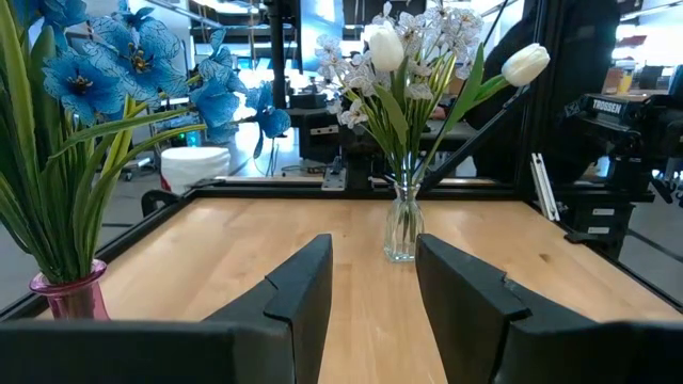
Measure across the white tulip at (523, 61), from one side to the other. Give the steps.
Real span ≈ 3.2 cm
Edge pixels: (517, 53), (536, 77)
Apparent span = √((536 − 517)² + (77 − 53)²) = 31 px
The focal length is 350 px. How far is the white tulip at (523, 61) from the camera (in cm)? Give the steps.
Depth = focal length × real span / apparent span = 350 × 3.2 / 31 = 36.1 cm
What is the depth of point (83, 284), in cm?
18.8
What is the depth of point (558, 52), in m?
0.671
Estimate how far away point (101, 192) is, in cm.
18.7
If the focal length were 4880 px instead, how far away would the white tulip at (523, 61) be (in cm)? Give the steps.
Depth = focal length × real span / apparent span = 4880 × 3.2 / 31 = 503.7 cm
